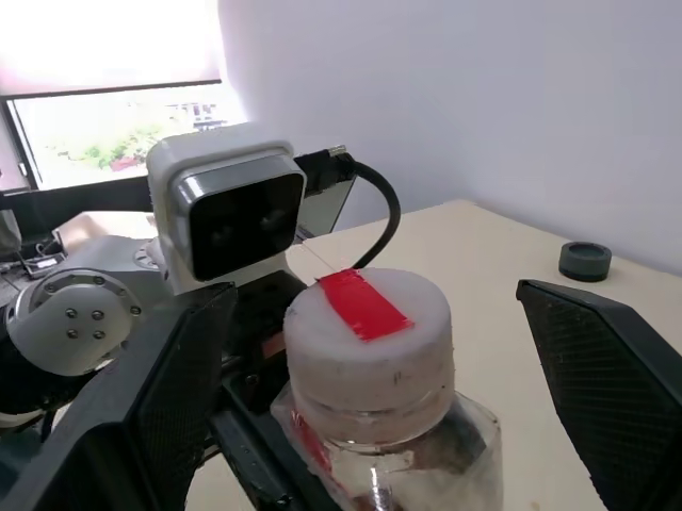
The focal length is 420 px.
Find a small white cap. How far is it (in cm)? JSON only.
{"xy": [382, 391], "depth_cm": 8.4}
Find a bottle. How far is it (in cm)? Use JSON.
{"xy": [377, 421], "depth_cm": 8.7}
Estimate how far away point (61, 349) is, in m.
0.219
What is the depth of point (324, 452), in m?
0.098
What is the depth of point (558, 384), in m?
0.085
